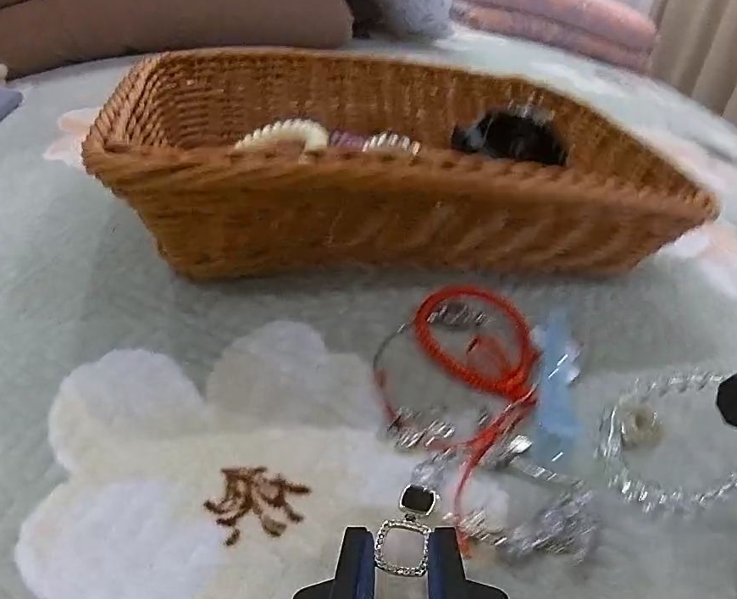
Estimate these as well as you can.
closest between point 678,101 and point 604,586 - point 604,586
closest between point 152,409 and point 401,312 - point 152,409
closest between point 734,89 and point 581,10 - point 581,10
